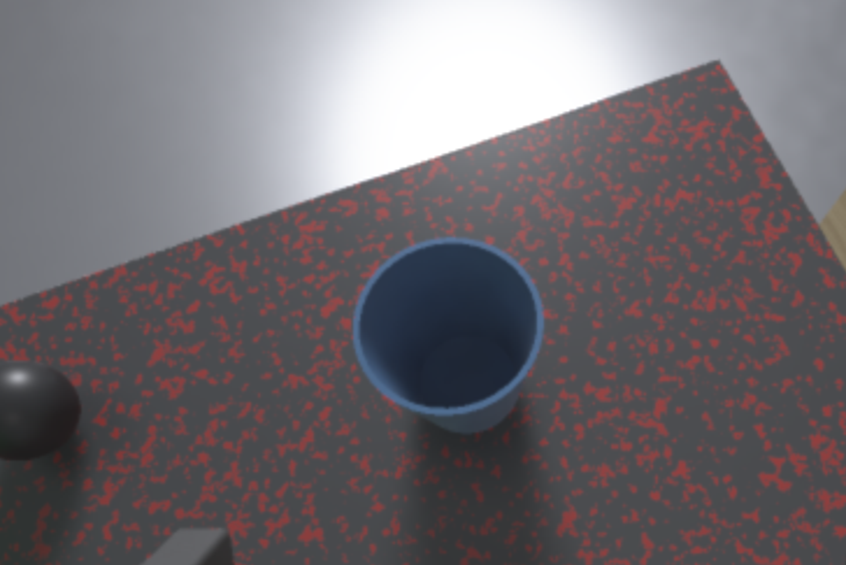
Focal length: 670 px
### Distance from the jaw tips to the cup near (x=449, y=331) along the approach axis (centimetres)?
30.0

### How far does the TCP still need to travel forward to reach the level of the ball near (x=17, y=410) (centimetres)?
23.8

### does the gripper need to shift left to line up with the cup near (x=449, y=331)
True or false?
True

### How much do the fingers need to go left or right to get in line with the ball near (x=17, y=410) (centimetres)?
left: 27.3

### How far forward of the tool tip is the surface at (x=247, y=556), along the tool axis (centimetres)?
23.9

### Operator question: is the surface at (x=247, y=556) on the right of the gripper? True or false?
False

